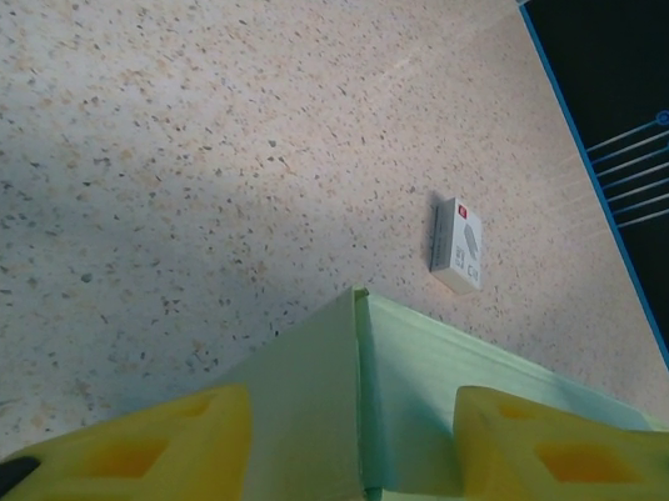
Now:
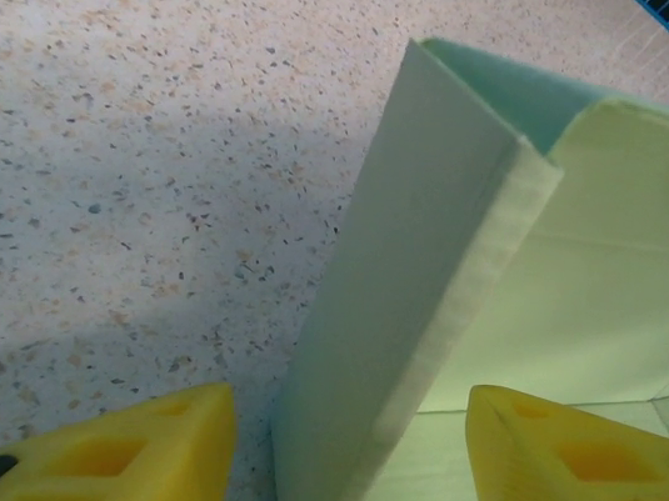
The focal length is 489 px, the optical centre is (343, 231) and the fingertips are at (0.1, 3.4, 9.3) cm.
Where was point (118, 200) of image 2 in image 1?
[108, 272]
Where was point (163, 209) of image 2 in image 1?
[143, 288]
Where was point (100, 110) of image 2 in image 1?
[114, 178]
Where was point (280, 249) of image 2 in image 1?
[228, 343]
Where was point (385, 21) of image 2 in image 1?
[374, 132]
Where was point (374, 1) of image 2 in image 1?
[371, 109]
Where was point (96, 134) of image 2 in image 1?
[105, 202]
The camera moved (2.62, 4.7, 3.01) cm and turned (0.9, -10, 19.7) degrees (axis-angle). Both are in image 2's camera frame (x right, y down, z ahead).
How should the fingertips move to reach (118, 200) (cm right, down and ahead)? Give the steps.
Match in image 1: (108, 272)
Lens distortion: small
With the camera's turn undone = (108, 272) rotated by (-0.9, 10, -19.7) degrees = (230, 335)
Parallax in y = 335 - 200 = 135 px
Pixels from centre = 335 - 231 = 104 px
Depth = (focal length * move down - pixels from centre * move ahead) / parallax = (489 * 4.7 - 104 * 3.01) / 135 = (2298.3 - 313.04) / 135 = 1985.26 / 135 = 14.7 cm
Right of the camera = (x - centre x) * depth / focal length = (118 - 343) * 14.7 / 489 = -6.8 cm
Down from the camera = (y - centre y) * depth / focal length = (200 - 231) * 14.7 / 489 = -0.9 cm
From the fingertips = (right, down, depth) - fingertips = (-6.8, -0.9, 14.7) - (0.1, 3.4, 9.3) = (-6.9, -4.3, 5.4) cm
If I closed now, would that point be between the fingertips? no
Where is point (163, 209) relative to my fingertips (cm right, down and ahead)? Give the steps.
Match in image 1: (143, 288)
Lens distortion: small
With the camera's turn undone = (143, 288) rotated by (-0.9, 10, -19.7) degrees = (265, 340)
Parallax in y = 340 - 209 = 131 px
Pixels from centre = 340 - 231 = 109 px
Depth = (focal length * move down - pixels from centre * move ahead) / parallax = (489 * 4.7 - 109 * 3.01) / 131 = (2298.3 - 328.09) / 131 = 1970.21 / 131 = 15.0 cm
Right of the camera = (x - centre x) * depth / focal length = (163 - 343) * 15.0 / 489 = -5.5 cm
Down from the camera = (y - centre y) * depth / focal length = (209 - 231) * 15.0 / 489 = -0.7 cm
From the fingertips = (right, down, depth) - fingertips = (-5.5, -0.7, 15.0) - (0.1, 3.4, 9.3) = (-5.6, -4.1, 5.7) cm
If I closed now, would that point be between the fingertips? no
